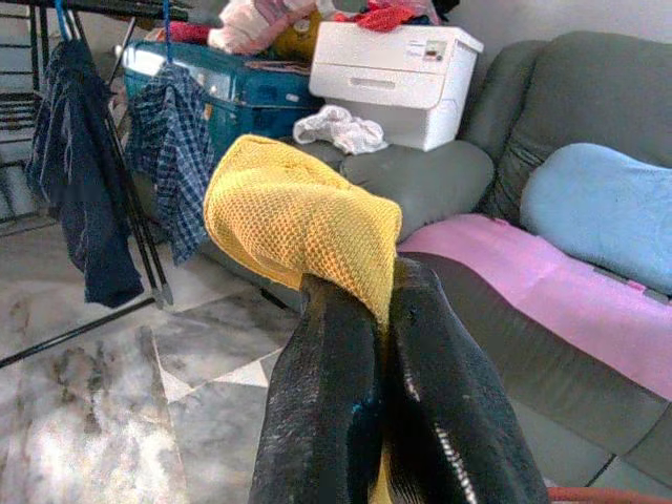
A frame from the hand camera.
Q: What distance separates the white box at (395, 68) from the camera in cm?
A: 101.2
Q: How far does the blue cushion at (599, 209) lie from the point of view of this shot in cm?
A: 100.5
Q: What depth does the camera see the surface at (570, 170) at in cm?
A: 105.1
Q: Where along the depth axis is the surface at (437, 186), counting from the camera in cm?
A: 102.2
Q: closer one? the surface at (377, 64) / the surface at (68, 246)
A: surface at (68, 246)
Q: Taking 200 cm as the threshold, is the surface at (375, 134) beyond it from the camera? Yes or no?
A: no
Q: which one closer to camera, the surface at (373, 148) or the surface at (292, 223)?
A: surface at (292, 223)
